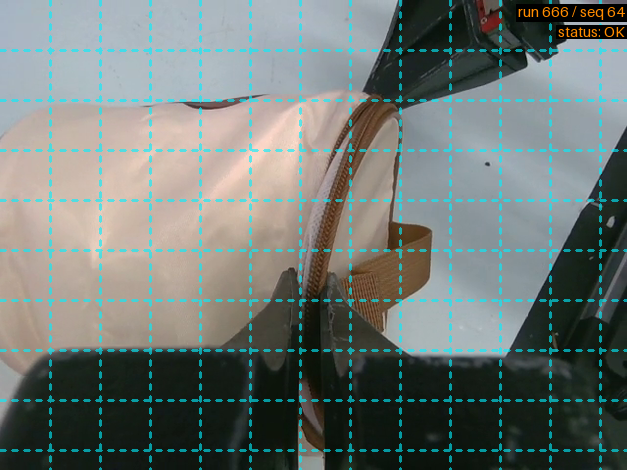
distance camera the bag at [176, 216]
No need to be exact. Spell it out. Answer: Fifteen centimetres
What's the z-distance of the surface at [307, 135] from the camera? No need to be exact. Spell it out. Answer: Fifteen centimetres
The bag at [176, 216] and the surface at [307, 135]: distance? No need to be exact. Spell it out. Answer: Six centimetres
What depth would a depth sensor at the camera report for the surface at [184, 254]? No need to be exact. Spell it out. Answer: Fifteen centimetres
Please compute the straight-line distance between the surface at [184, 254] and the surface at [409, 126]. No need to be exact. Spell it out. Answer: Twenty-six centimetres
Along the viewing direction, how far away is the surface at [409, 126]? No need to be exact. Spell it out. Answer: Thirty-four centimetres
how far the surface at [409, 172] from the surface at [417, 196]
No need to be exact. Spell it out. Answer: Two centimetres
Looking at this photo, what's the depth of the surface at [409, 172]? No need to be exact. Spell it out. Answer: Thirty-three centimetres
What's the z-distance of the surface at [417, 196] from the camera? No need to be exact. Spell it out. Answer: Thirty-two centimetres
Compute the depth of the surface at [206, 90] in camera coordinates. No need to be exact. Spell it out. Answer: Thirty-six centimetres
